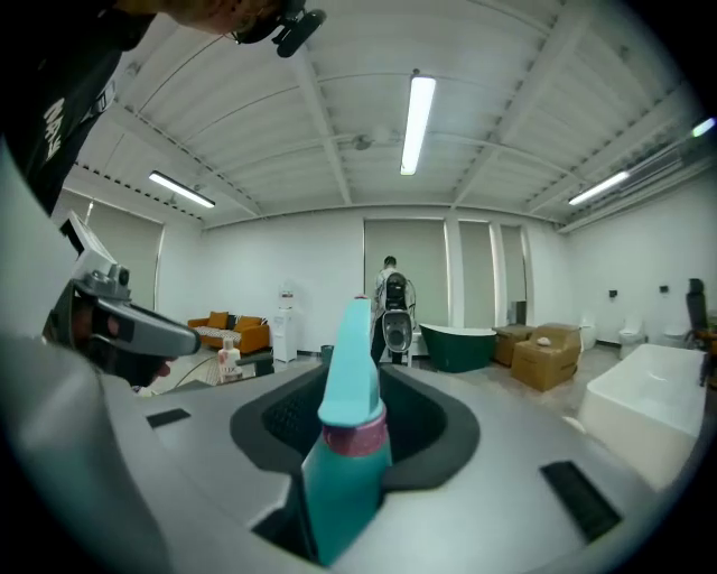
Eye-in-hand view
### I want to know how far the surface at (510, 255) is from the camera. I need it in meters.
2.628 m

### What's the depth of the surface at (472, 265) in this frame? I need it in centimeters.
273.4 cm

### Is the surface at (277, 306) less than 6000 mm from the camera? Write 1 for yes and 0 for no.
1

